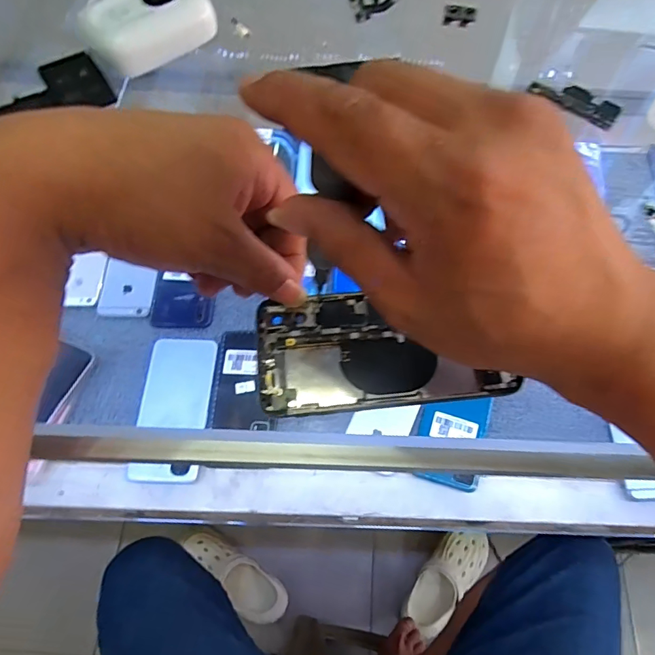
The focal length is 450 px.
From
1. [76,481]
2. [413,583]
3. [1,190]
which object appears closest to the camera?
[1,190]

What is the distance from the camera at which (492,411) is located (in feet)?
1.662

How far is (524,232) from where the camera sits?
0.129 m

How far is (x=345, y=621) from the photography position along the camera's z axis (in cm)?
95.1

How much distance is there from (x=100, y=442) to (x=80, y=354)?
329 mm

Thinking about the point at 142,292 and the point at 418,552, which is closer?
the point at 142,292

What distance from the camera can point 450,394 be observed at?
0.780 ft

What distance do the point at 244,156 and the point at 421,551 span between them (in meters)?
1.032

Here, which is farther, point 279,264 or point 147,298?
point 147,298

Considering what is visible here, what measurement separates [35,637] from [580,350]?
1194 mm

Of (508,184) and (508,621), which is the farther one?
(508,621)

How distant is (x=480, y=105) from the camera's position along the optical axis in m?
0.134

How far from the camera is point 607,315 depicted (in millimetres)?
148

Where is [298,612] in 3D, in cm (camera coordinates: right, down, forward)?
(-6.4, 63.2, 96.2)

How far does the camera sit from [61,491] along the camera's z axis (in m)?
0.497

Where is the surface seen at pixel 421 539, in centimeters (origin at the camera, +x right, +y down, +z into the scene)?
(22.2, 50.3, 102.0)

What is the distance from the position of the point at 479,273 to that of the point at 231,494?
1.411 ft

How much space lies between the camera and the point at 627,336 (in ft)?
0.486

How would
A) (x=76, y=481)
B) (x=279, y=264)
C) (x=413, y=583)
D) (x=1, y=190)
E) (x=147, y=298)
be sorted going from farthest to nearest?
(x=413, y=583), (x=147, y=298), (x=76, y=481), (x=279, y=264), (x=1, y=190)

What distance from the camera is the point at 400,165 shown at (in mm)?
133

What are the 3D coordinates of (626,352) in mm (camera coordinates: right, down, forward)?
(103, 9, 148)

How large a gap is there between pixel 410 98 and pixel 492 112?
2.5 centimetres

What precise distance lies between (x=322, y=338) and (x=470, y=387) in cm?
8.5
